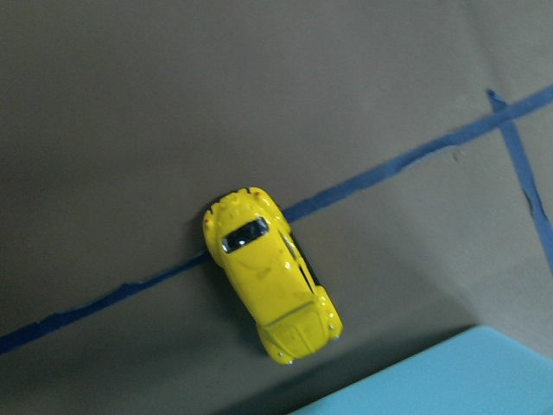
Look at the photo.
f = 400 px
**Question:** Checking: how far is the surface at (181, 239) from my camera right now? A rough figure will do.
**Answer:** Around 0.24 metres.

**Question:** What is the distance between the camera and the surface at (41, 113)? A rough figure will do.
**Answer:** The surface at (41, 113) sits about 0.23 metres away.

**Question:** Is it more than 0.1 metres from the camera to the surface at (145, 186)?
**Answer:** Yes

